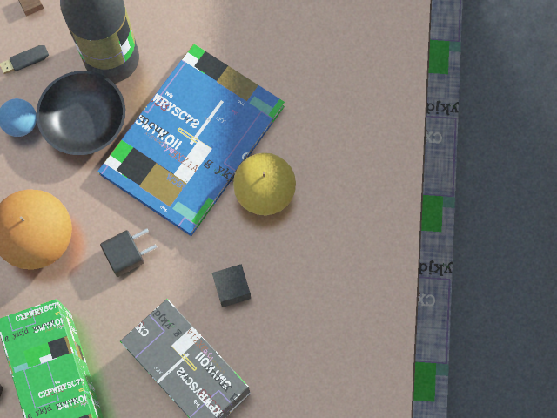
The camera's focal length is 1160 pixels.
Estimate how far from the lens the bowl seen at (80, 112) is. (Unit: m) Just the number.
1.23
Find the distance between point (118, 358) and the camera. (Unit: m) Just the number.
1.17
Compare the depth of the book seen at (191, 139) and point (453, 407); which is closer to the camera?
book seen at (191, 139)
